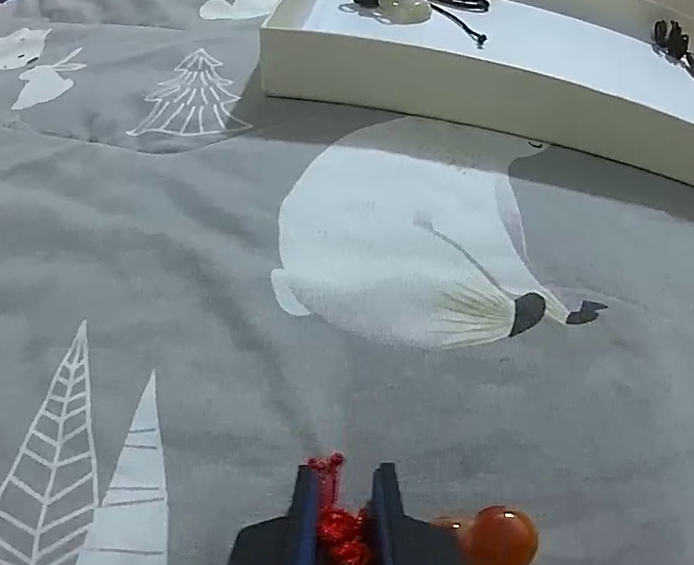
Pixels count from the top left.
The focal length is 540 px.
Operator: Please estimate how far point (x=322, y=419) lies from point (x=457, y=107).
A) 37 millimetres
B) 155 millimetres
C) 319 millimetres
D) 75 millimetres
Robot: B
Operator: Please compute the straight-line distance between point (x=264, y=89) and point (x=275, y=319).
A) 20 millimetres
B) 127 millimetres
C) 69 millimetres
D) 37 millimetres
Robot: B
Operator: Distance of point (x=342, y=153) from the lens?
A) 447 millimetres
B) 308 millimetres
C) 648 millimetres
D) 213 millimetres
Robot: D
